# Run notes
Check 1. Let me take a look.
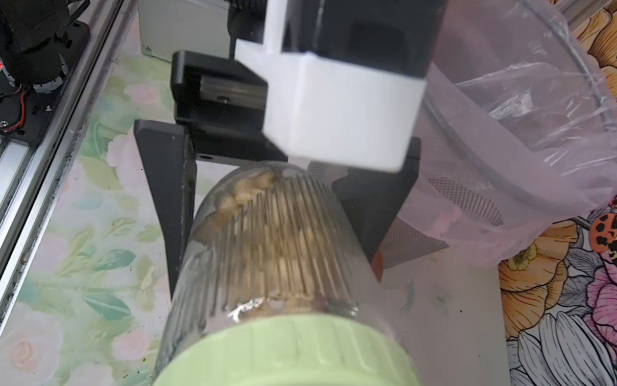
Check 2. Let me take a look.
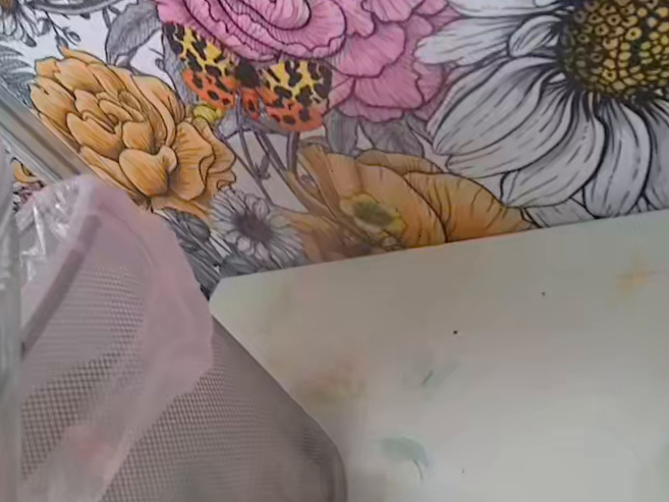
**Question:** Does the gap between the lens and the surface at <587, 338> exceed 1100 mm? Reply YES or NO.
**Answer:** NO

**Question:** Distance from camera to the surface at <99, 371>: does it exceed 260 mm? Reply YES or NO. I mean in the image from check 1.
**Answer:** YES

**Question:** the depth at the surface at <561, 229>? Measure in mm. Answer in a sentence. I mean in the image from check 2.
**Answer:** Its depth is about 564 mm.

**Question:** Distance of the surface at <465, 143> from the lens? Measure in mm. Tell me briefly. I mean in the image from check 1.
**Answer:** Looks like 269 mm.

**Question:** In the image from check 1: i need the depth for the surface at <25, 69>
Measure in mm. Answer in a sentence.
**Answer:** The depth is 401 mm.

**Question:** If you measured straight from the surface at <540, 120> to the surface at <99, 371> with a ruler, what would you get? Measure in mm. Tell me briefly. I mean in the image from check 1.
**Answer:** About 548 mm.

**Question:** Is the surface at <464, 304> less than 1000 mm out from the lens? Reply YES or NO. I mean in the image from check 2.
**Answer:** YES

